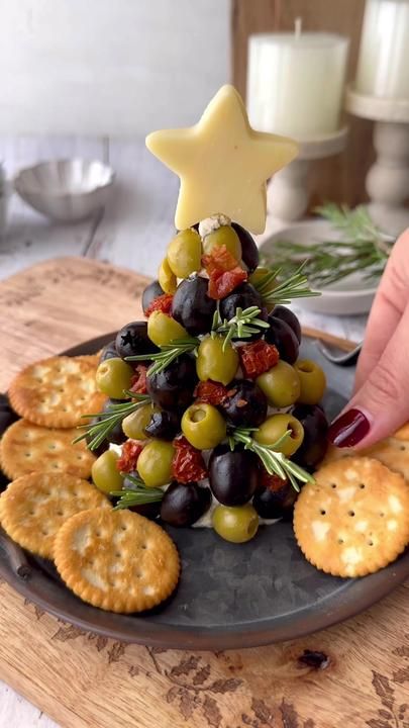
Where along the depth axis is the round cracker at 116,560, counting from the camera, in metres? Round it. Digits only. 0.46
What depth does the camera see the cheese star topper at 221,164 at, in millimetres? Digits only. 468
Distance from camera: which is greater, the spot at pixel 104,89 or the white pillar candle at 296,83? spot at pixel 104,89
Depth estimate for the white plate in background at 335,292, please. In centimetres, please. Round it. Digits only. 64
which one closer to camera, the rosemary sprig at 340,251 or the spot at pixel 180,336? spot at pixel 180,336
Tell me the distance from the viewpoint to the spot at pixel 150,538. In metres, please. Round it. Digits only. 0.48
